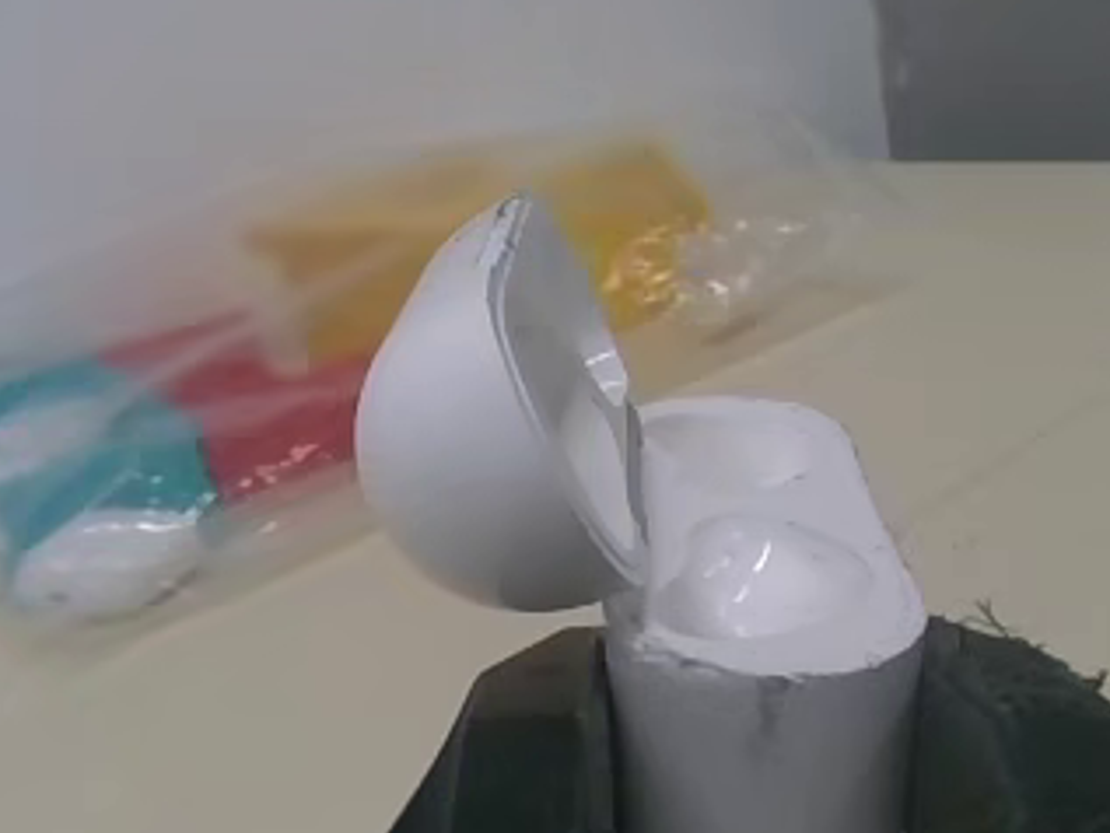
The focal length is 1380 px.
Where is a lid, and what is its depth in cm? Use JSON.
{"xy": [498, 442], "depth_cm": 7.8}
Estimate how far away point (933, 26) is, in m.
0.84
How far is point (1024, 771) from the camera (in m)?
0.07
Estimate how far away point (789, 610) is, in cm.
8.2
